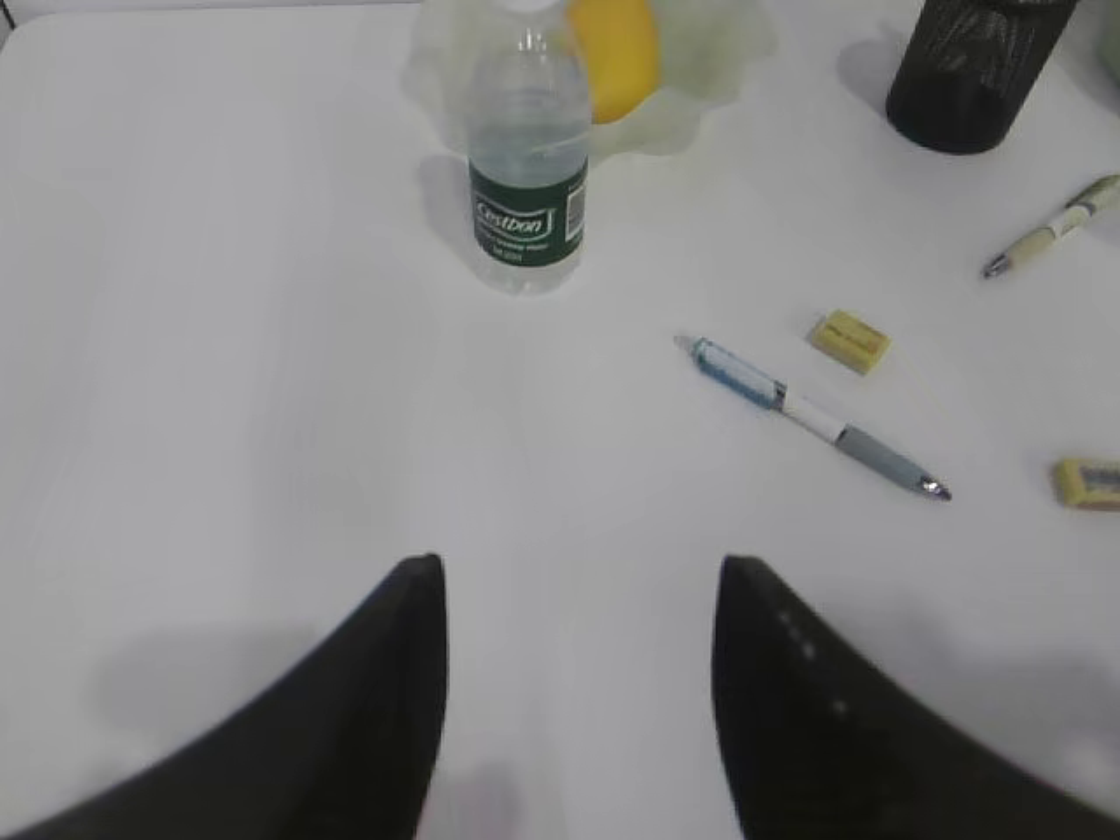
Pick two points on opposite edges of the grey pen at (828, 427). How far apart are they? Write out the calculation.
Physical size ≈ 15.0 cm
Endpoints: (676, 339), (950, 498)
Size in the image = √((950 − 676)² + (498 − 339)²) = 317 px
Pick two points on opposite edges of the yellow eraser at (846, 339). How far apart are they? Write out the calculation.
Physical size ≈ 3.4 cm
Endpoints: (820, 323), (880, 359)
Size in the image = √((880 − 820)² + (359 − 323)²) = 70 px
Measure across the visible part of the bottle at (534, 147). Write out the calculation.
Physical size ≈ 5.6 cm
Endpoints: (468, 147), (588, 147)
Size in the image = 588 − 468 = 120 px
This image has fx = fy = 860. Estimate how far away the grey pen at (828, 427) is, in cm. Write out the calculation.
Depth = focal length × physical size / size in the image = 860 × 15.0 / 317 = 40.7 cm
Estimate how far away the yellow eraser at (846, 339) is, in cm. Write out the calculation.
Depth = focal length × physical size / size in the image = 860 × 3.4 / 70 = 41.8 cm
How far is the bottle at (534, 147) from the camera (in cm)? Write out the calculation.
Depth = focal length × physical size / size in the image = 860 × 5.6 / 120 = 40.1 cm
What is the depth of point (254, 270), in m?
0.472
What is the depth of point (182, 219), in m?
0.494
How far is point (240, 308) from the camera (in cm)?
45.6
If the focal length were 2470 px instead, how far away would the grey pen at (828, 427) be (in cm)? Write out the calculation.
Depth = focal length × physical size / size in the image = 2470 × 15.0 / 317 = 116.9 cm
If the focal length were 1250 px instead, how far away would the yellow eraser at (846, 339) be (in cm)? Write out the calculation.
Depth = focal length × physical size / size in the image = 1250 × 3.4 / 70 = 60.7 cm
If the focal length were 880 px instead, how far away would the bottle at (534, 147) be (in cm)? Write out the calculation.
Depth = focal length × physical size / size in the image = 880 × 5.6 / 120 = 41.1 cm
